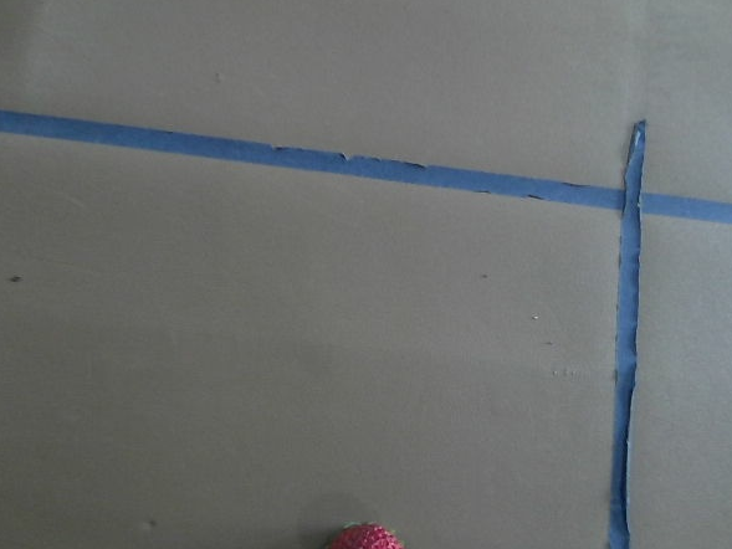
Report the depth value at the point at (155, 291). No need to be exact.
Around 243 millimeters.
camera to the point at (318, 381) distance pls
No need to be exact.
Around 243 millimeters.
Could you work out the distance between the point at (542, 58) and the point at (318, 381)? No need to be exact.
Around 181 millimeters.
